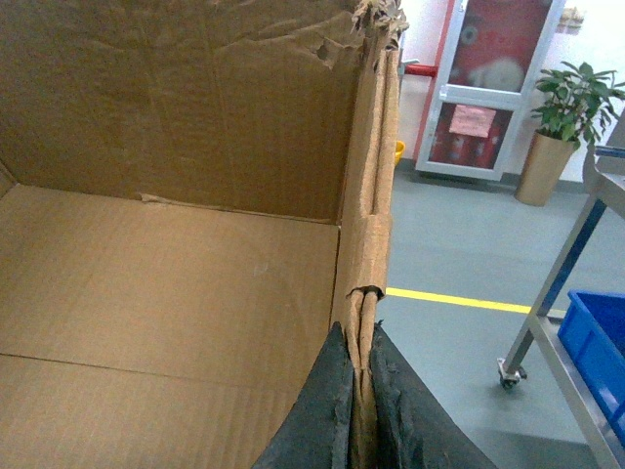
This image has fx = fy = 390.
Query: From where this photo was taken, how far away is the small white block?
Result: small white block not visible
Query: Find a steel shelf and give the pixel.
Result: (568, 256)
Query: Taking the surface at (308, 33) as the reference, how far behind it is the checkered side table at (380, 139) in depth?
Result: no checkered side table visible
